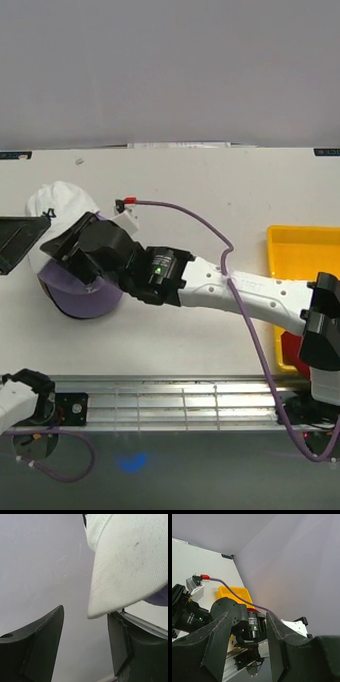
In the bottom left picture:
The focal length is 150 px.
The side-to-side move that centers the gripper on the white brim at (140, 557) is 1.4 in to the right.
